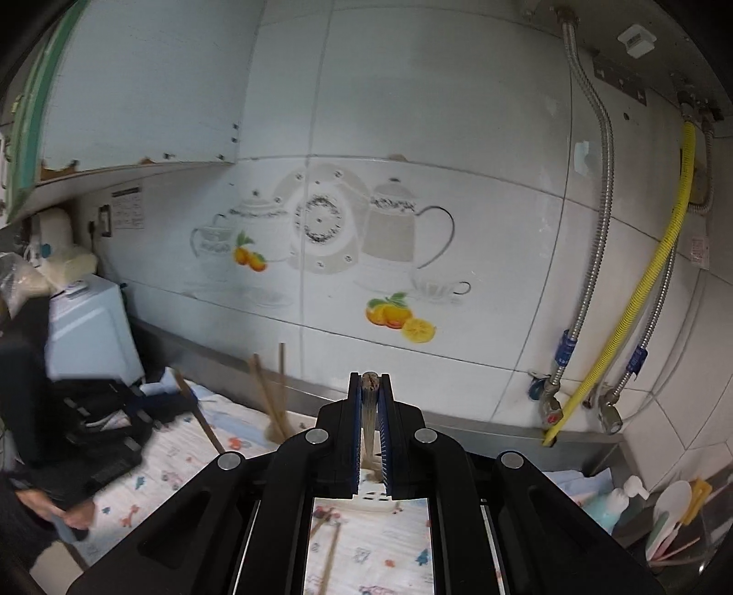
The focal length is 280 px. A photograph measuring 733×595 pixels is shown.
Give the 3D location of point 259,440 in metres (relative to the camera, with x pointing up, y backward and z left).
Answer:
(-0.239, -0.459, 0.196)

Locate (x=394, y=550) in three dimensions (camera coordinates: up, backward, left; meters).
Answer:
(-0.347, -0.297, -0.042)

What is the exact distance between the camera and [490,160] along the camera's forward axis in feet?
0.897

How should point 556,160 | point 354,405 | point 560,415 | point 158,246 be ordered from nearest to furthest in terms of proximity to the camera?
point 354,405 < point 556,160 < point 560,415 < point 158,246

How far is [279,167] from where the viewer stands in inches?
13.36

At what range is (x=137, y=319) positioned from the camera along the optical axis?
56.8 cm

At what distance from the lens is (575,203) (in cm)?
25.9

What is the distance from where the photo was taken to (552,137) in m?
0.236

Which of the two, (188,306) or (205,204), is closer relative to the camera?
(205,204)

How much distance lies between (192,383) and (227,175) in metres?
0.440

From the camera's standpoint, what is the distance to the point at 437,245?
332mm

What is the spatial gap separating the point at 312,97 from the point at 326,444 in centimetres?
39.1

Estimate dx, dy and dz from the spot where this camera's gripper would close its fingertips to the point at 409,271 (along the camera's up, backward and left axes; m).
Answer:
(0.087, -0.226, -0.055)

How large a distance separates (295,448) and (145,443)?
140mm

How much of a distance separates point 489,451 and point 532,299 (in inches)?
10.67

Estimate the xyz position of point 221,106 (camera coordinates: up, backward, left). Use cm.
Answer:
(28.1, -27.4, 19.8)

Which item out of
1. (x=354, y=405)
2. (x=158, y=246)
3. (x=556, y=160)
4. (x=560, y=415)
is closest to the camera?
(x=354, y=405)

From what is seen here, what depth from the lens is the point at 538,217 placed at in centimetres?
28.2

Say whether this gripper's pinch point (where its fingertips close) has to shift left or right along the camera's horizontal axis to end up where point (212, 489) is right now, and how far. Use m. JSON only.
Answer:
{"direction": "left", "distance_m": 0.041}

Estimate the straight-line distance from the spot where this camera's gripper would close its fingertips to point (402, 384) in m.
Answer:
0.313

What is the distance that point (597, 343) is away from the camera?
31.0 cm

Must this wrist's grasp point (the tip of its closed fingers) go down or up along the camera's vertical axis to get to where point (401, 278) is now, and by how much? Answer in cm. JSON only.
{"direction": "up", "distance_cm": 7.9}

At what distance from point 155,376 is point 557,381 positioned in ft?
2.752

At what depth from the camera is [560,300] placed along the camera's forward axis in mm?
312

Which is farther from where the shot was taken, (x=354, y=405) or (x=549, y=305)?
(x=549, y=305)

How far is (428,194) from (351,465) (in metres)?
0.311

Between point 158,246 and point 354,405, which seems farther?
point 158,246
